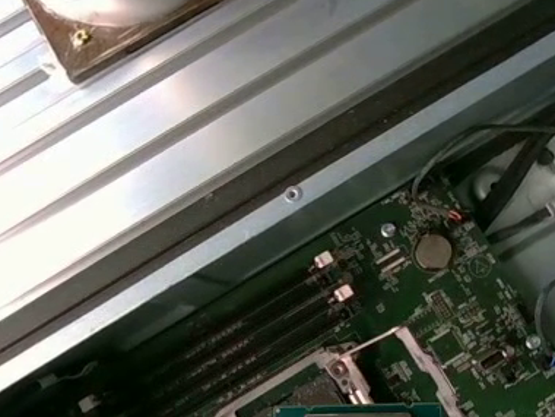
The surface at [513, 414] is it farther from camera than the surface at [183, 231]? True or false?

true

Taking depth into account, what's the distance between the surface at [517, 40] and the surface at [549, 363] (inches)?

7.7in

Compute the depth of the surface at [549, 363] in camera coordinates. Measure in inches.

11.7in

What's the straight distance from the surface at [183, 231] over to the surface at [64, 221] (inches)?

8.0in

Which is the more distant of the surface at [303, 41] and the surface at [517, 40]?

the surface at [303, 41]

